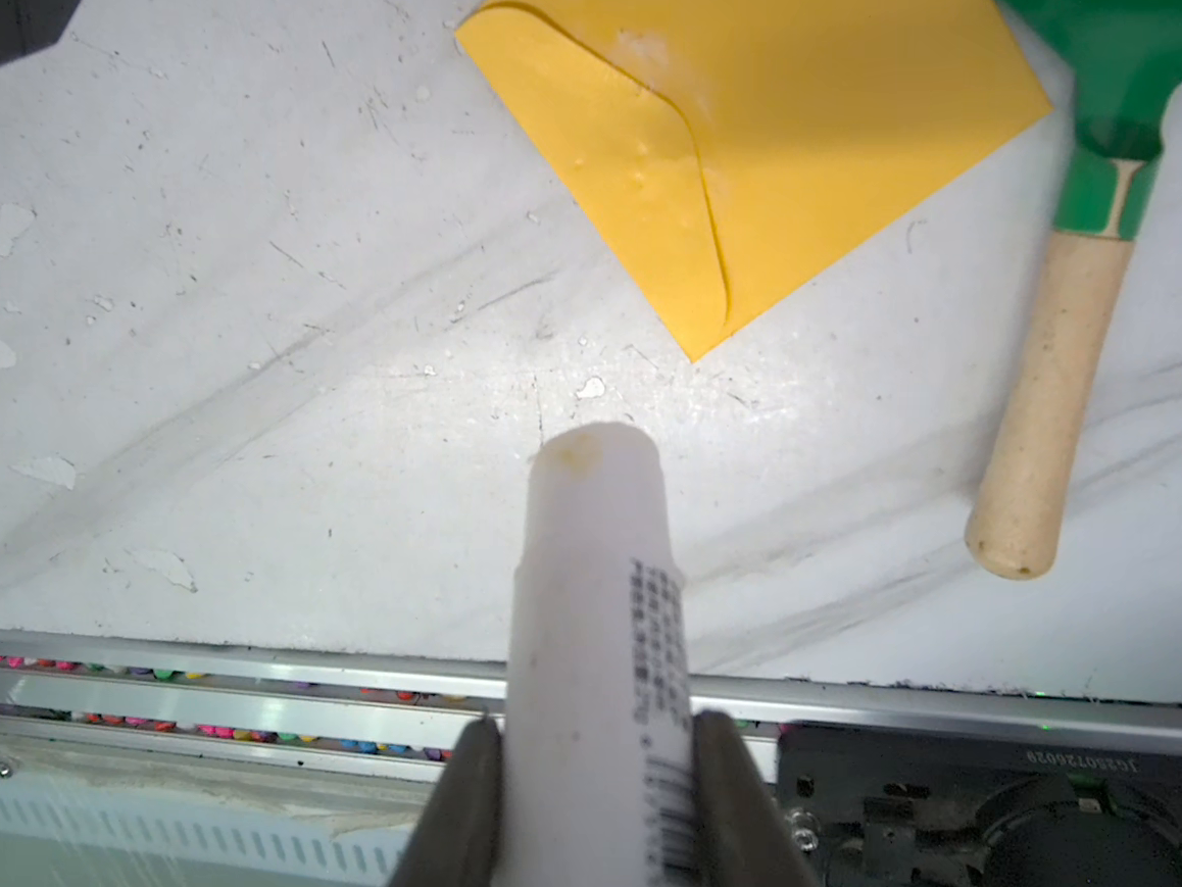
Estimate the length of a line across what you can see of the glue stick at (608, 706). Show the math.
True size ~ 2.3 cm
Opposite edges: (505, 706), (689, 706)
Apparent size = 689 - 505 = 184 px
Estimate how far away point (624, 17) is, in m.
0.18
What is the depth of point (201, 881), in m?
0.36
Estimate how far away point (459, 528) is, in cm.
24.9
